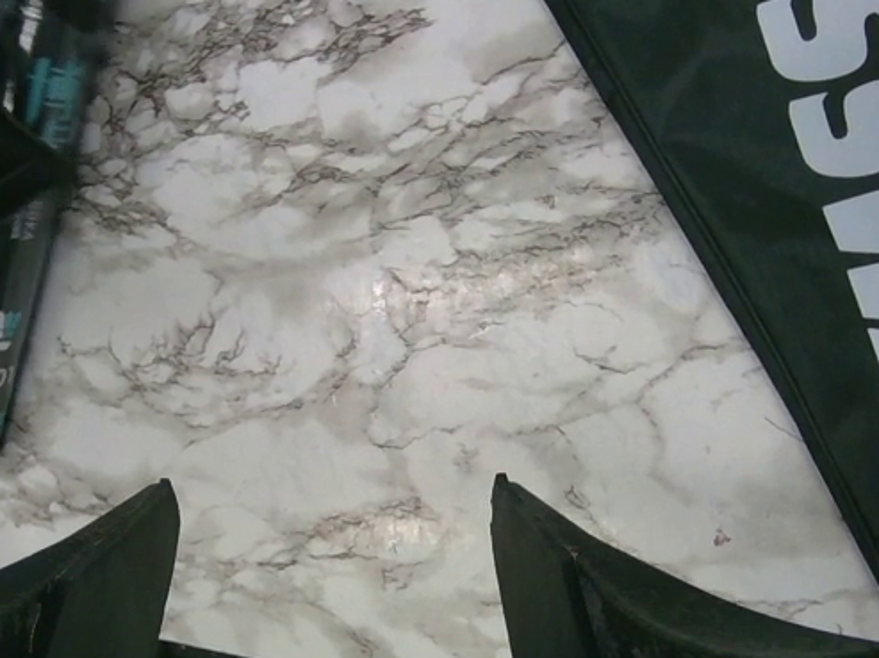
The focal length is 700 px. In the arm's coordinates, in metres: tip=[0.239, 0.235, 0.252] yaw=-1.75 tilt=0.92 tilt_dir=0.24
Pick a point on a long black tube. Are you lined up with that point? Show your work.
Long black tube: at (45, 27)
Going straight down, the gripper lands at: (571, 423)
Error right in the image ≈ -0.296 m
Error up in the image ≈ 0.239 m
Image right, in the arm's axes = (cos(yaw), sin(yaw)) = (cos(-1.75), sin(-1.75)) = (-0.178, -0.984)
Image up, in the arm's axes = (-sin(yaw), cos(yaw)) = (0.984, -0.178)
Move = error right * image right + error up * image up = -0.296 * (-0.178, -0.984) + 0.239 * (0.984, -0.178) = (0.288, 0.249) m
Target = tip + move = (0.239, 0.235) + (0.288, 0.249) = (0.527, 0.484) m
Distance to move = sqrt(0.288^2 + 0.249^2) = 0.381 m
Lined up (within 0.02 m)? 0.381 >= 0.02, so no
